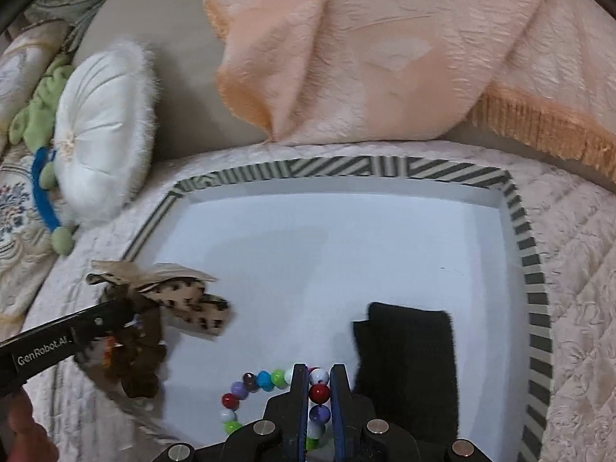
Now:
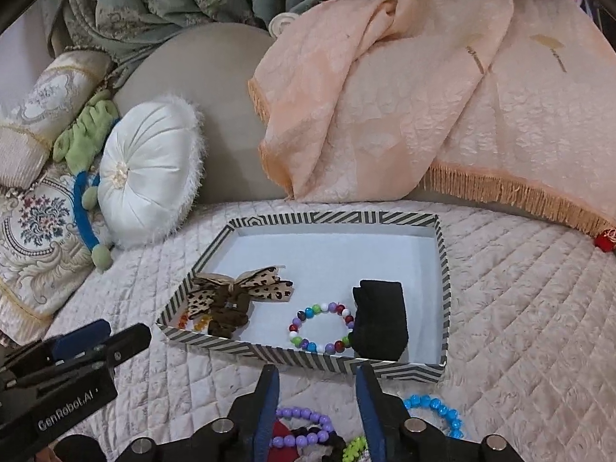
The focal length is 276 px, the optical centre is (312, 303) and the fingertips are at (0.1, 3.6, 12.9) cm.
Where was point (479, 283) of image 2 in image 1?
[574, 311]
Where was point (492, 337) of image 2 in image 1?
[584, 426]
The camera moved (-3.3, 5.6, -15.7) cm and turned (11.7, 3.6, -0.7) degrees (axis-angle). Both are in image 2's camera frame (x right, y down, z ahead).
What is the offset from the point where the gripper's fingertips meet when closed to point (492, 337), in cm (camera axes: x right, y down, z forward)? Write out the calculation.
Match in image 1: (584, 426)
Lens distortion: too large to triangulate
Depth by eye ≈ 23.6 cm
Right of the camera ≈ 18.3 cm
Down from the camera ≈ 3.4 cm
Offset = (right, down, depth) - fingertips = (18.3, 3.4, 23.6) - (0.1, 3.6, 12.9) = (18.2, -0.2, 10.7) cm
Between the fingers? no
